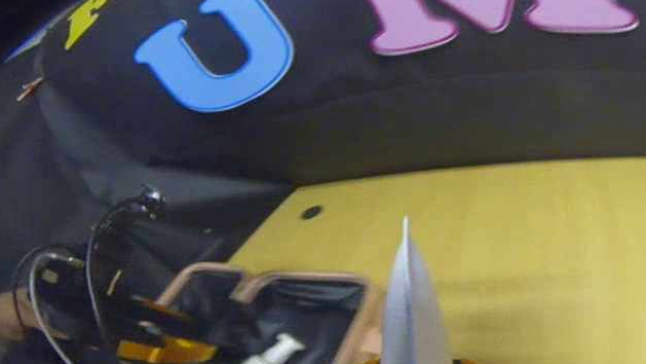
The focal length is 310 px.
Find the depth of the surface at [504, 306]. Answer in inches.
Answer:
approximately 11in
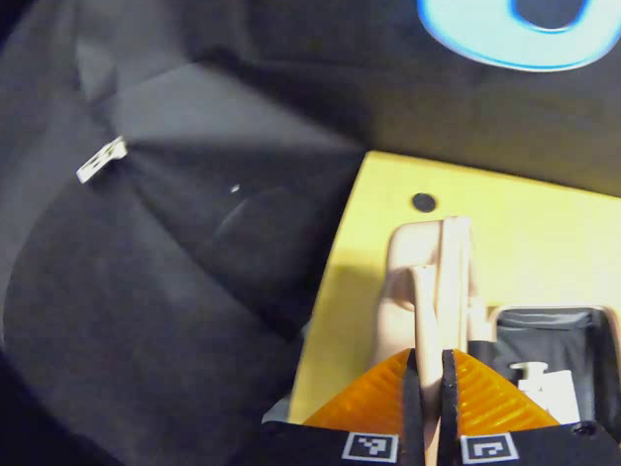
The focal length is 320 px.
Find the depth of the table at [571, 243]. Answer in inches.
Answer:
approximately 19in
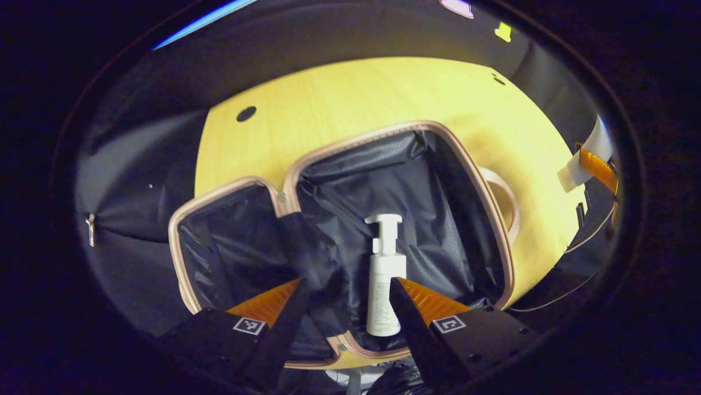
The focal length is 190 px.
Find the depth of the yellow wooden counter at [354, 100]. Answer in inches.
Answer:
approximately 13in
